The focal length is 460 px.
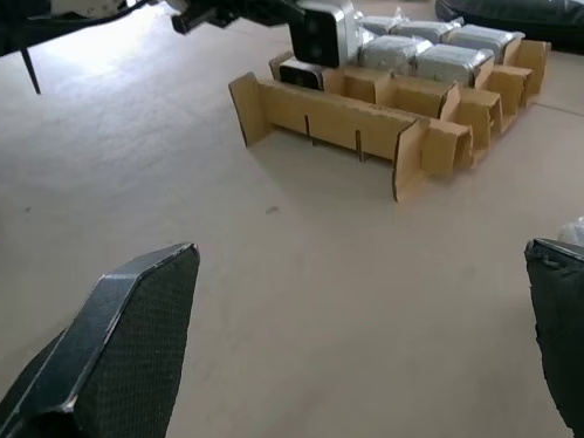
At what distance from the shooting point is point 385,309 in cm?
21.5

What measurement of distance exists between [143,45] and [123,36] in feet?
0.20

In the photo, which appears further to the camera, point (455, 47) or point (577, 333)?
point (455, 47)

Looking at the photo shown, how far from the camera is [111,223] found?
311mm

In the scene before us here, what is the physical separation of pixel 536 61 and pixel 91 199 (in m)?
0.34

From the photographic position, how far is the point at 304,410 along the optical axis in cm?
18.1

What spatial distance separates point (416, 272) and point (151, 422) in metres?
0.18

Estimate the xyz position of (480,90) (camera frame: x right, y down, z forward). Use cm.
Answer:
(12.5, -8.5, 29.9)

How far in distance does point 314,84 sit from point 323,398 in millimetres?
230

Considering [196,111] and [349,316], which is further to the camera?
[196,111]

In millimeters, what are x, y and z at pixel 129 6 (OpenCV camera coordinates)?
(-130, -171, 376)

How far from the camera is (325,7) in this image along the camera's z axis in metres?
0.31

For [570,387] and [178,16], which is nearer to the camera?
[570,387]

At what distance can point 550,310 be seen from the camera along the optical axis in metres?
0.09

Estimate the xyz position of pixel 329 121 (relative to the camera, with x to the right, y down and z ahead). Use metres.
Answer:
(0.026, -0.068, 0.319)

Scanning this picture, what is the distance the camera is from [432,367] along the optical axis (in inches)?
7.31

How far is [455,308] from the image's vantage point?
20.8 centimetres

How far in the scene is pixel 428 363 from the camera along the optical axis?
188 mm

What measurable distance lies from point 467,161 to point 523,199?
0.146 feet

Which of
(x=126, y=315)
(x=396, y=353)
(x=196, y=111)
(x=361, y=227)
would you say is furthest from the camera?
(x=196, y=111)

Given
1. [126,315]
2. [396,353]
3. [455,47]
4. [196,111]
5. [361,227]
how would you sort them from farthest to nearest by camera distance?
[196,111] > [455,47] > [361,227] > [396,353] > [126,315]

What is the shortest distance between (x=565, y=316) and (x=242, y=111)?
0.30 m

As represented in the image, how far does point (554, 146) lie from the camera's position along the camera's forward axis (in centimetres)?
29.6
